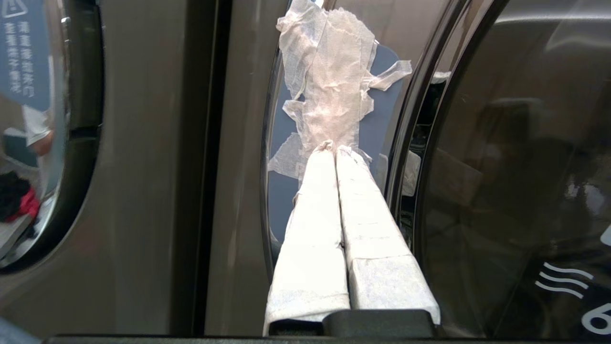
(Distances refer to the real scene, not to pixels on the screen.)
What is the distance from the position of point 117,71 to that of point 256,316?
0.21m

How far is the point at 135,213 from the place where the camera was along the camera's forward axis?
0.27 meters

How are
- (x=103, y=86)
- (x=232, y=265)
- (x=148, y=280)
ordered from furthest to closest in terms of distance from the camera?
1. (x=148, y=280)
2. (x=103, y=86)
3. (x=232, y=265)

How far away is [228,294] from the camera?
0.23 meters

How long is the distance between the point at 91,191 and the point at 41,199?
0.180 feet

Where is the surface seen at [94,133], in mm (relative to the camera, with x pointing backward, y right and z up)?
(-261, -176, 36)

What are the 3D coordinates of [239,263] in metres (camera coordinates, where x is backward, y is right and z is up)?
(-0.223, -0.047, -0.062)

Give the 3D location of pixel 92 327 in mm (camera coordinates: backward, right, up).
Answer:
(-298, -204, -144)

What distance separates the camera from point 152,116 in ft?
0.80

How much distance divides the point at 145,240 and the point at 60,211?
0.08 meters

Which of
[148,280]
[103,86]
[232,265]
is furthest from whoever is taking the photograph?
[148,280]

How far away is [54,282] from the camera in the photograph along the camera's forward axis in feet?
0.98

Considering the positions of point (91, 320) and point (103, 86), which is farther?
point (91, 320)

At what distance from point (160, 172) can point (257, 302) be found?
0.425 feet

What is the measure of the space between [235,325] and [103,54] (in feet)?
0.77

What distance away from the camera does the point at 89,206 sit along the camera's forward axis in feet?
0.87

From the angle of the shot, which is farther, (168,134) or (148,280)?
(148,280)

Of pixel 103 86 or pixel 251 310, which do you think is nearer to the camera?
pixel 251 310

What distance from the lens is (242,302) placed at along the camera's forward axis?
0.23 metres

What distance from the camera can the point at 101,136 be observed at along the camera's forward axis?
259 millimetres

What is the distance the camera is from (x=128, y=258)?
27.8 centimetres

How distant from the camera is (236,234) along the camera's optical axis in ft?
0.75

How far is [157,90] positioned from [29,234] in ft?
0.62
